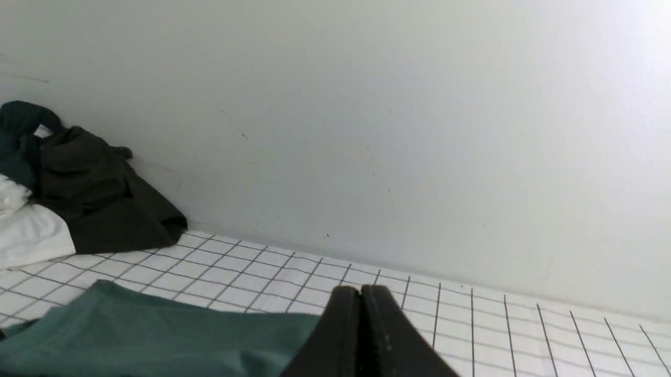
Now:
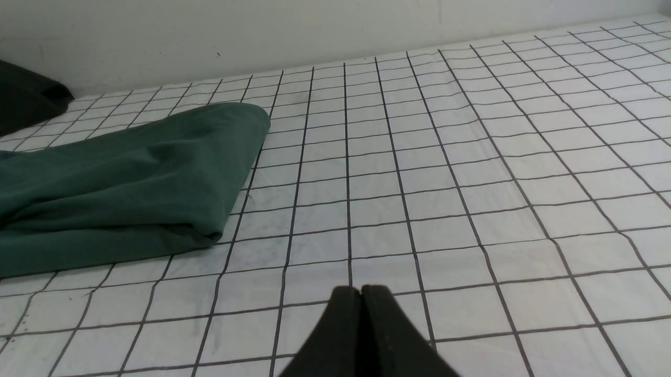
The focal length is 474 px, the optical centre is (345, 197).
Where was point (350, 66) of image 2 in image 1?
[445, 290]
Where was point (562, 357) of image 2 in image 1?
out of view
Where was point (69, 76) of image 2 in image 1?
[193, 210]
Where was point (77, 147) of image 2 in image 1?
[178, 316]
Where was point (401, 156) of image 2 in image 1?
out of view
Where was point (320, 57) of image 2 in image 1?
[419, 267]
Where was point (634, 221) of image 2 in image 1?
out of view
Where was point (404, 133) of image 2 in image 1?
out of view
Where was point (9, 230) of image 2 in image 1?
out of view
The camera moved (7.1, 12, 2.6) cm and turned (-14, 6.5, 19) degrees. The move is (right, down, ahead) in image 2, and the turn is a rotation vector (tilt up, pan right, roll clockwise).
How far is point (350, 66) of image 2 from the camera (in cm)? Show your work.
In image 1: (445, 290)
Lens distortion: small
Corrected for the turn = (445, 290) rotated by (14, -6.5, -19) degrees = (395, 147)
Shift in y = 147 - 66 = 81 px
Pixels from centre = 147 - 197 = -50 px
Depth = (focal length * move down - pixels from centre * move ahead) / shift = (474 * 12 - (-50) * 2.6) / 81 = (5688 - (-130)) / 81 = 5818 / 81 = 71.8 cm
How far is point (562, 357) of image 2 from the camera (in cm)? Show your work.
In image 1: out of view, so can't triangulate
Depth by eye ~ 26.3 cm
